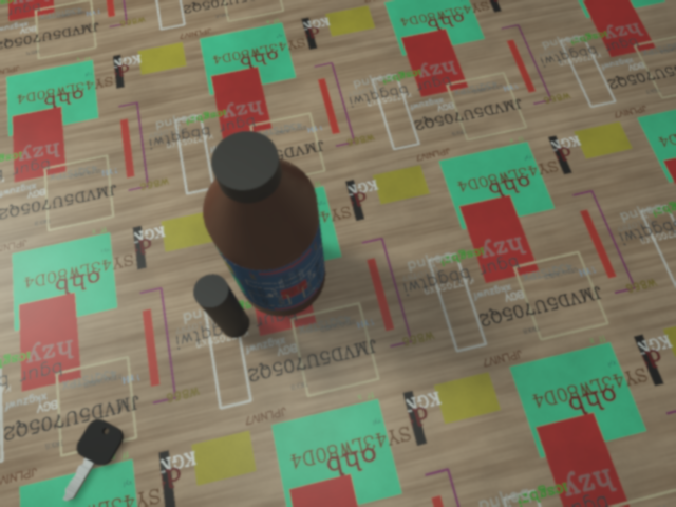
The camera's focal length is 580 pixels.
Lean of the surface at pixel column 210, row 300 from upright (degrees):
89°
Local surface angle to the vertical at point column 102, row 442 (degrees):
90°
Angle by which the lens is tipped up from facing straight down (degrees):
21°
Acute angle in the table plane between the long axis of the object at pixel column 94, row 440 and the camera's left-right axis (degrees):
64°
